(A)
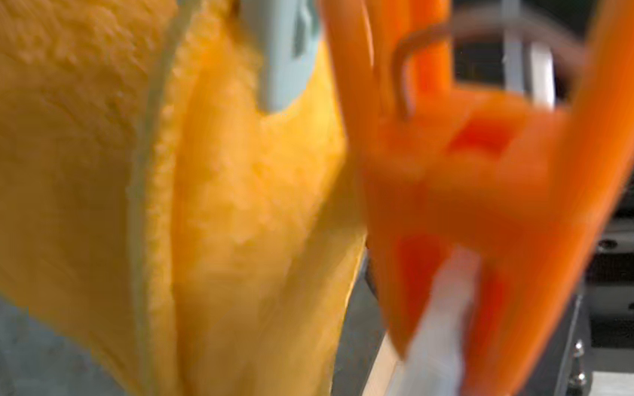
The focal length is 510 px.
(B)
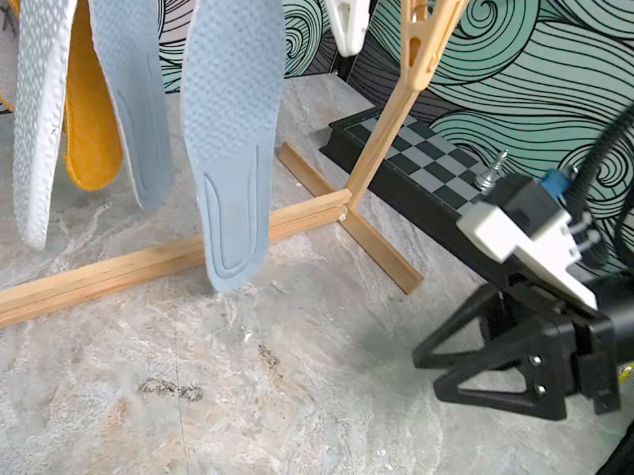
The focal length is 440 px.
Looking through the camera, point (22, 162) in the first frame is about 11.3 centimeters away.
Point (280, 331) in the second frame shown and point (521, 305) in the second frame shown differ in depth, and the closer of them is point (521, 305) in the second frame shown.
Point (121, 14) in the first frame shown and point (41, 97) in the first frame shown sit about 2.3 centimeters from each other.
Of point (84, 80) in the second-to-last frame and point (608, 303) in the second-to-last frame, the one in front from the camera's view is point (84, 80) in the second-to-last frame.
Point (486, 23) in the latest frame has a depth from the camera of 83.2 centimeters.
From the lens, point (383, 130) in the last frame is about 54.9 centimeters away.
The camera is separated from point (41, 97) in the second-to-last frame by 10.9 centimeters.
